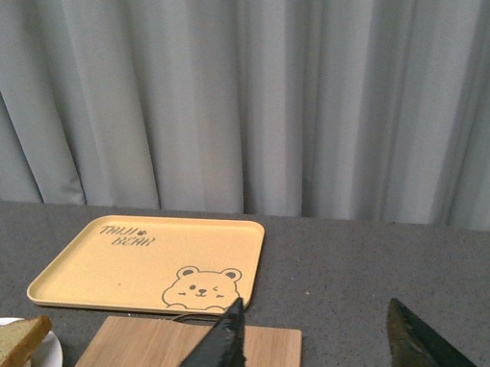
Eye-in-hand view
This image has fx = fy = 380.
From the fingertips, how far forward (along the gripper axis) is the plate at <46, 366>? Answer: 19.2 cm
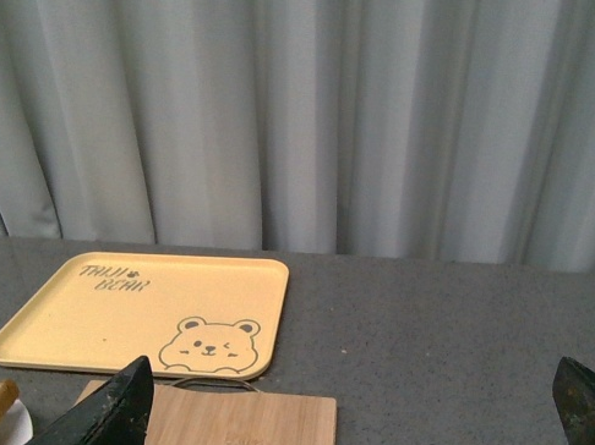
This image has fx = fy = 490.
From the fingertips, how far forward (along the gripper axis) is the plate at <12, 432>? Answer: 20.5 cm
